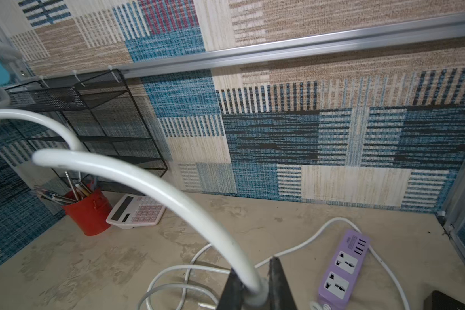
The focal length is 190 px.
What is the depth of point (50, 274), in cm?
48.5
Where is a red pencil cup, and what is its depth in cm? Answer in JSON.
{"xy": [88, 212], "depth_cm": 54.0}
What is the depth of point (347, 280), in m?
0.348
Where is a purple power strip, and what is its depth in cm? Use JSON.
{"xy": [335, 289], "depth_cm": 33.9}
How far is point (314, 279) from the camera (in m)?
0.387
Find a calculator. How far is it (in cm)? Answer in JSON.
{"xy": [137, 211], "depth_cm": 59.5}
